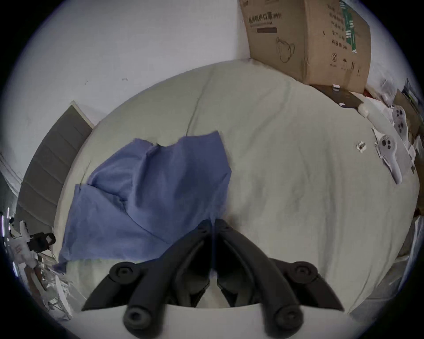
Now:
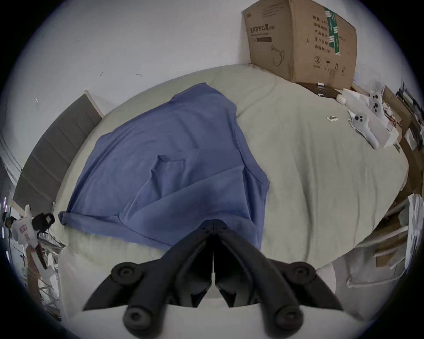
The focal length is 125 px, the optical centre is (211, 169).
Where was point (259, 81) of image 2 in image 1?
[267, 84]
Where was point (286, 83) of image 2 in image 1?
[299, 85]
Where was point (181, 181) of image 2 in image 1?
hidden
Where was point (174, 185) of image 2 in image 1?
hidden
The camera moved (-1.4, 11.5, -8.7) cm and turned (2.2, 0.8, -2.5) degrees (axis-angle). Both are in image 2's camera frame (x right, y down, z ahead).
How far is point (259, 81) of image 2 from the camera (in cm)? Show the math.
Match in image 1: (267, 84)
Lens distortion: too large to triangulate
Estimated depth: about 42.5 cm
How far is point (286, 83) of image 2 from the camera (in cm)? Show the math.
Match in image 1: (299, 85)
Lens distortion: too large to triangulate
Estimated depth: about 39.8 cm
